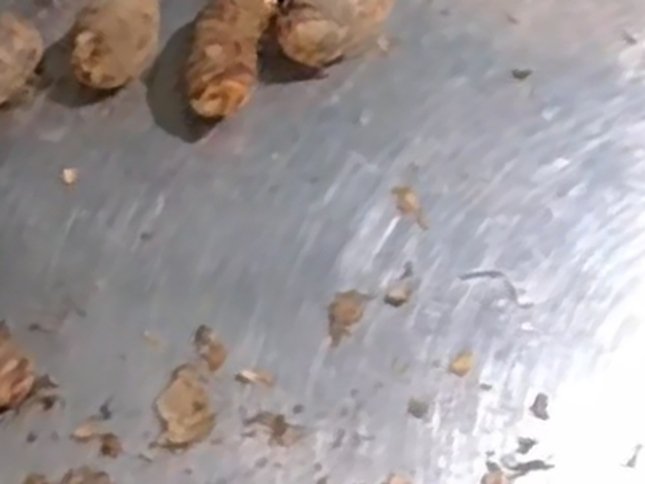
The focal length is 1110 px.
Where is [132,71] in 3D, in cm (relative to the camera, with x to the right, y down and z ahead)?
(-10.4, -9.4, 60.3)

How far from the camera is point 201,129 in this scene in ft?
2.040

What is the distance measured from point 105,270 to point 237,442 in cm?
11.4

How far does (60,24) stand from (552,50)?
0.935 feet

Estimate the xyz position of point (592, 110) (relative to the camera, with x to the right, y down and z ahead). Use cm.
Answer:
(15.1, -7.4, 64.0)

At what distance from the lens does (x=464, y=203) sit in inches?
23.96

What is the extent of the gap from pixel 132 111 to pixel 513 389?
255 millimetres

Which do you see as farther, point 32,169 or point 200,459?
point 32,169

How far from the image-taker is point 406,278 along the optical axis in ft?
1.927

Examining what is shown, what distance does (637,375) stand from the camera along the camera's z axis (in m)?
0.578

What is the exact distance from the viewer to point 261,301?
57.5cm

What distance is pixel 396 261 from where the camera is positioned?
1.940 feet

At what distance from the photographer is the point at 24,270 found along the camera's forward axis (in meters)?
0.571

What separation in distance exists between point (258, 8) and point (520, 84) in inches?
6.13

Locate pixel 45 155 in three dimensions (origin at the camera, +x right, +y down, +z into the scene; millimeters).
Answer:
(-154, -48, 604)

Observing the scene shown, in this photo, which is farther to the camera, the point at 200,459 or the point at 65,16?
the point at 65,16

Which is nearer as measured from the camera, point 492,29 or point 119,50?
point 119,50

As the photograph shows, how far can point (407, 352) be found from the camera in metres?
0.572

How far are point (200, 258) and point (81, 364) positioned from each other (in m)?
0.084

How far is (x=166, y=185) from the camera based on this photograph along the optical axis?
0.599 m

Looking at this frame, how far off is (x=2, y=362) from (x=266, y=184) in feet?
0.572
